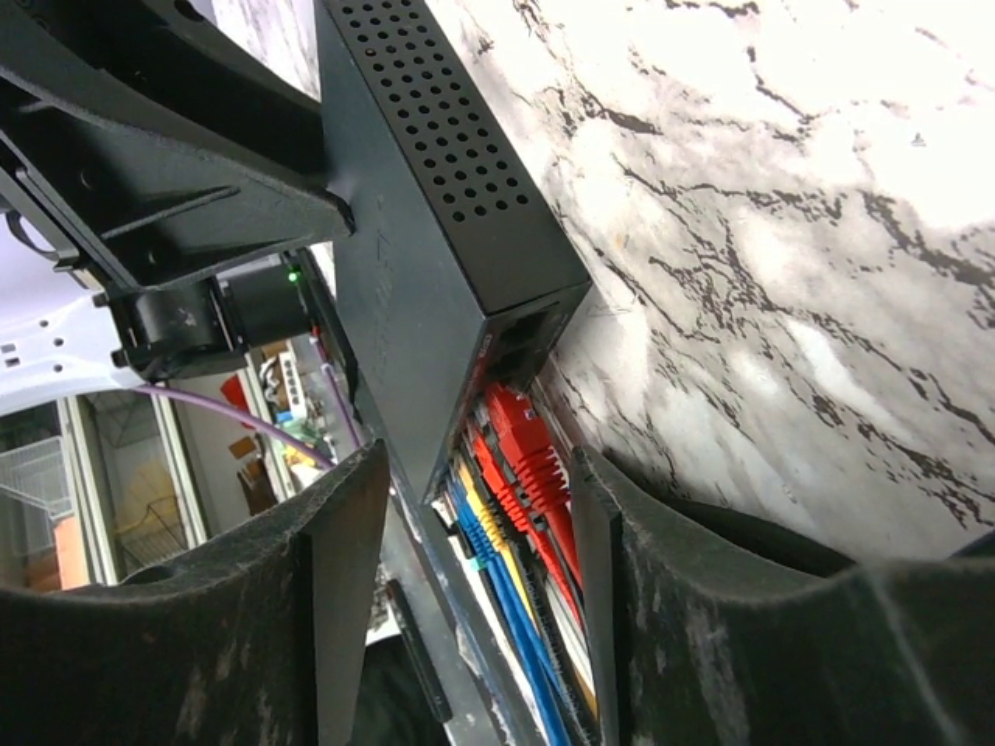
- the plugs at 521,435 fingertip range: 0.012 m
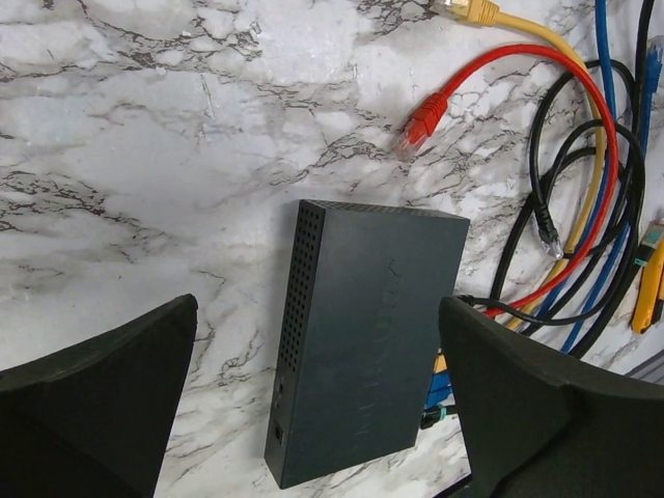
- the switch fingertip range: 0.083 m
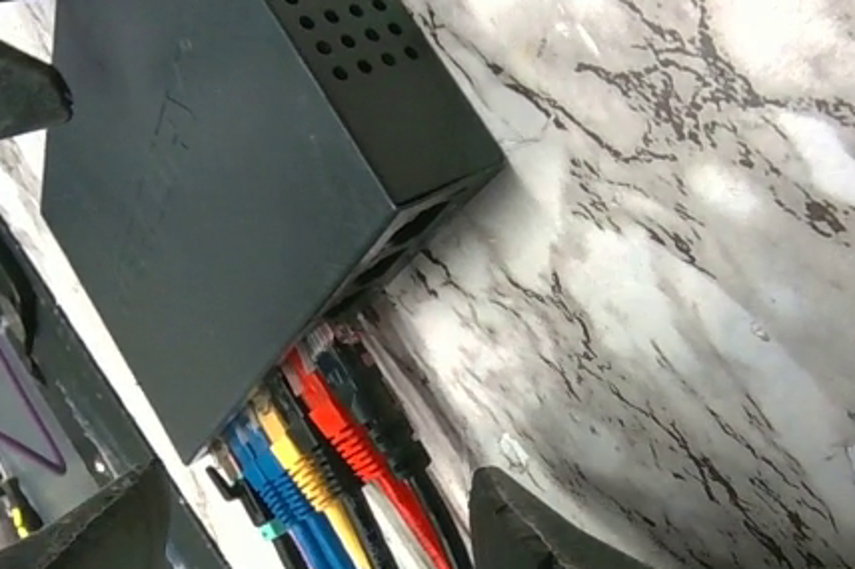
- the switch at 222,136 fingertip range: 0.068 m
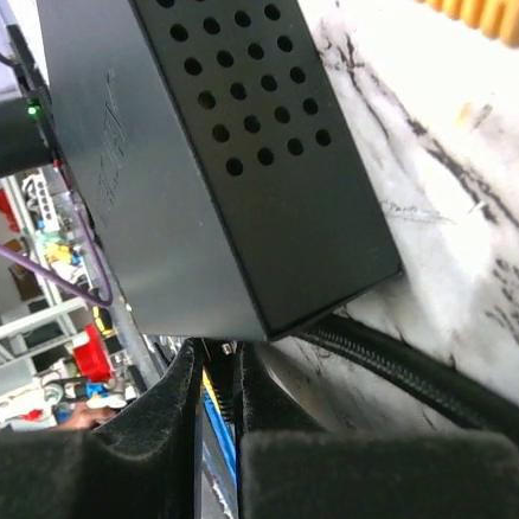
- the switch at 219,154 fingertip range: 0.093 m
